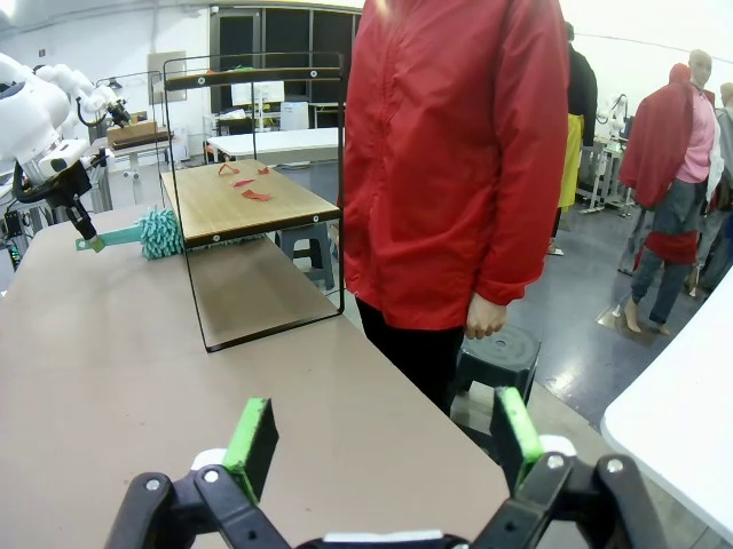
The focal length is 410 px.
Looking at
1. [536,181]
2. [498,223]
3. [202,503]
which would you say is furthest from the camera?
[498,223]

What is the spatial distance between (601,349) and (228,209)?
2013mm

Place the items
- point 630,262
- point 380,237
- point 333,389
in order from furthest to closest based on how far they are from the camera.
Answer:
point 630,262 → point 380,237 → point 333,389

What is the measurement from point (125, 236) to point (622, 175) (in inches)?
89.52

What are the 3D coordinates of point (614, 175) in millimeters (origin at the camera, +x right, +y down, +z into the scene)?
(3064, -1374, 4337)

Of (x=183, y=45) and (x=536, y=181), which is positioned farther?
(x=183, y=45)

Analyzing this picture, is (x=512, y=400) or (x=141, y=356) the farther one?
(x=141, y=356)

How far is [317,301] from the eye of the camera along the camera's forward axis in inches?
25.41

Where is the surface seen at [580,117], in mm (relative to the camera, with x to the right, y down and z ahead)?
(1396, -1111, 2293)

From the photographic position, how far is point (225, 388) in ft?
1.508

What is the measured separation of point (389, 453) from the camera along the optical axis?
39.0 centimetres

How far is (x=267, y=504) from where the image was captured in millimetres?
329

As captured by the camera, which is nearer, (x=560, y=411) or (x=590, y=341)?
(x=560, y=411)

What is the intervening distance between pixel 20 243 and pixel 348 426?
8.134 ft

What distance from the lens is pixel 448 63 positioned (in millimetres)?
495

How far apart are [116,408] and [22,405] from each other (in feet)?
0.507

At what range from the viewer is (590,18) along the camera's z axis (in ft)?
15.067

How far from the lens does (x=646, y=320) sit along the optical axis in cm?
213.1

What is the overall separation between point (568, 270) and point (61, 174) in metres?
2.938

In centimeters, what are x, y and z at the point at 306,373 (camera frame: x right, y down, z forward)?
(-7.5, 10.7, 49.3)

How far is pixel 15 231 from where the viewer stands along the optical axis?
5.737ft

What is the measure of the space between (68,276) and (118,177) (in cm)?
368.7

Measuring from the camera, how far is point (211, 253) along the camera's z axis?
2.592 ft
